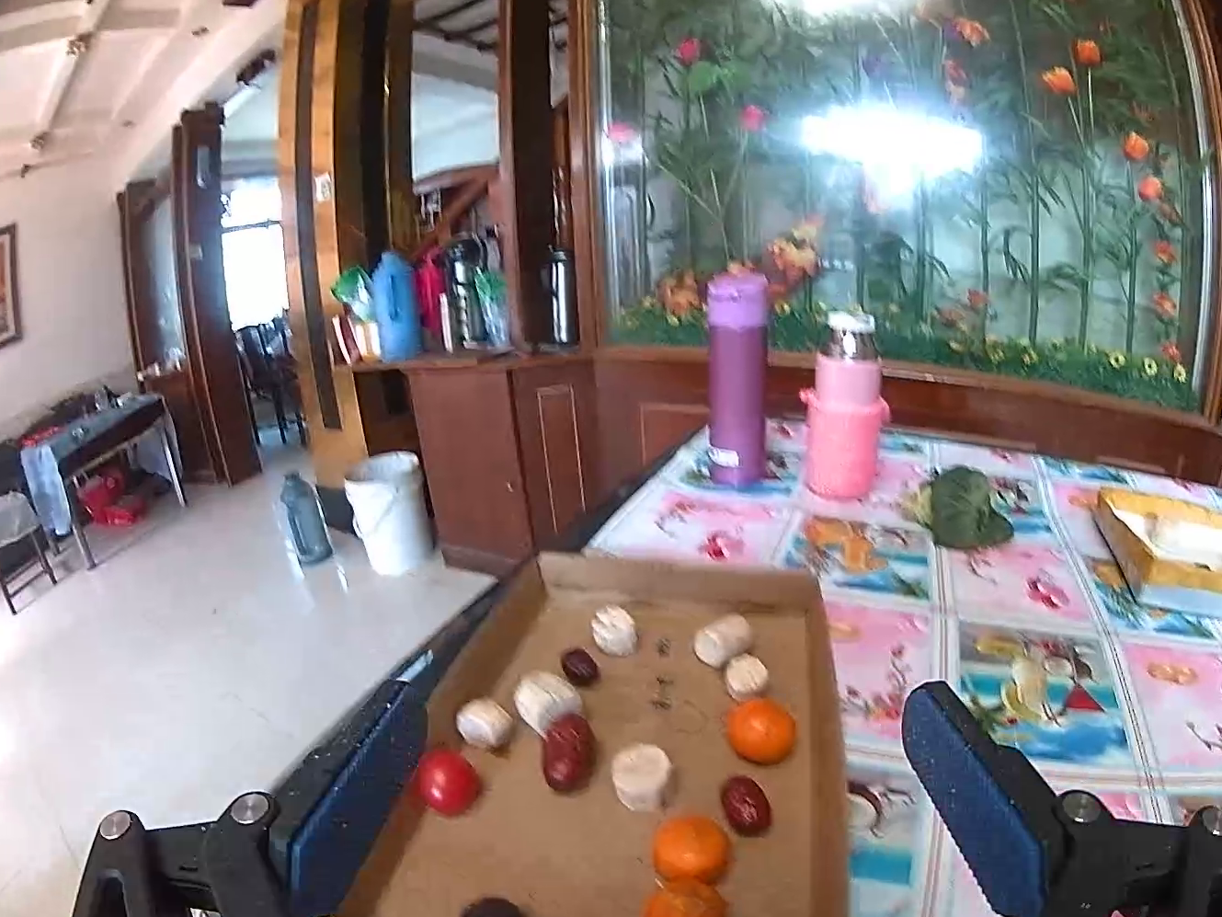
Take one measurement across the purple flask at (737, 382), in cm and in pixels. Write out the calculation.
Actual size ≈ 22.7 cm
Edges: (737, 274), (737, 487)
Size in pixels = 487 - 274 = 213 px
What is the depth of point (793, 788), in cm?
26.2
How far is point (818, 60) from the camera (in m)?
1.054
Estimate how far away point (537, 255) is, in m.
1.587
